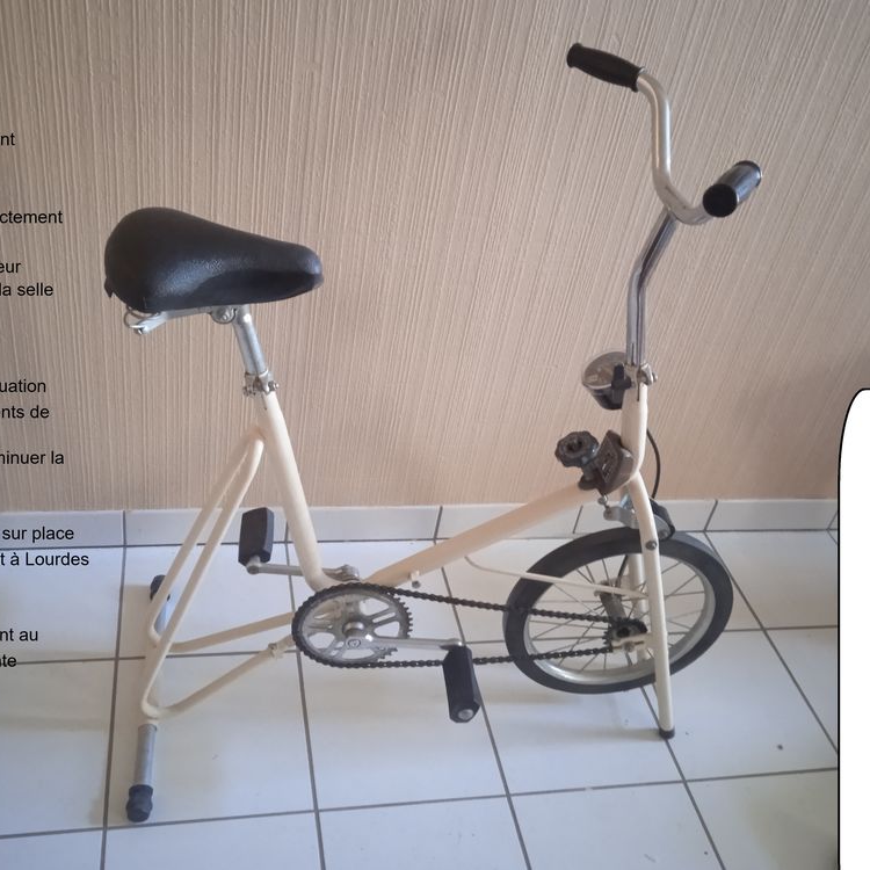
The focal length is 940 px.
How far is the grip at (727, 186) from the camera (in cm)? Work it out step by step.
Endpoints: (757, 164), (707, 214)
Physical size ≈ 6.6 cm
Size in the image = √((757 - 707)² + (214 - 164)²) = 71 px
Depth = focal length × physical size / size in the image = 940 × 6.6 / 71 = 87.4 cm
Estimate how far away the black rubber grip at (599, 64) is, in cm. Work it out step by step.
Endpoints: (567, 52), (638, 79)
Physical size ≈ 9.2 cm
Size in the image = √((638 - 567)² + (79 - 52)²) = 76 px
Depth = focal length × physical size / size in the image = 940 × 9.2 / 76 = 113.8 cm
